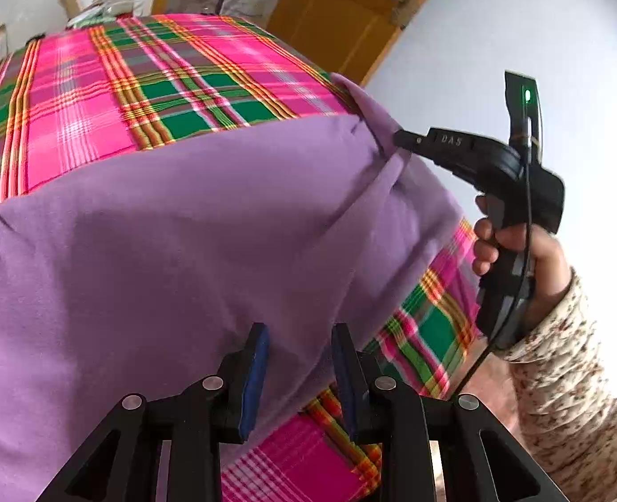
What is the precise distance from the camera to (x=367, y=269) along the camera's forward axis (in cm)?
19.8

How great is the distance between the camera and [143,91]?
20.9 cm

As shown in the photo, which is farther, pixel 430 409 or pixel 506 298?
pixel 506 298

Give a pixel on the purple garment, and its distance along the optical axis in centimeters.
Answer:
(163, 257), 14.1 centimeters

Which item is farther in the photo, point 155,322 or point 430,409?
point 155,322

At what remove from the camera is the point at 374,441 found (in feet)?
0.204

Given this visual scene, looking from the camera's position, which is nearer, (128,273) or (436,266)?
(128,273)

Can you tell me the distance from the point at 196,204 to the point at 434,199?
0.844 feet

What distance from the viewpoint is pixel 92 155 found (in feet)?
0.505

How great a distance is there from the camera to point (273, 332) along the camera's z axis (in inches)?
5.73

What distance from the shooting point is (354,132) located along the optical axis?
296 mm

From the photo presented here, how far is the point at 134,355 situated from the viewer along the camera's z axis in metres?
0.111

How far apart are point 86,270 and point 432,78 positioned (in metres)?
1.380

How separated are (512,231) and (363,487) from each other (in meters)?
0.205

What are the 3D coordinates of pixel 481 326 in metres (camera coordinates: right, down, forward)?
(0.136, 0.058, 0.179)

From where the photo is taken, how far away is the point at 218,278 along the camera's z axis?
0.491 feet

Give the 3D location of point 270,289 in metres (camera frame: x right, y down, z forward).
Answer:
(-0.022, 0.023, 0.159)

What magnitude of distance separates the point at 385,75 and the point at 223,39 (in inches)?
44.44
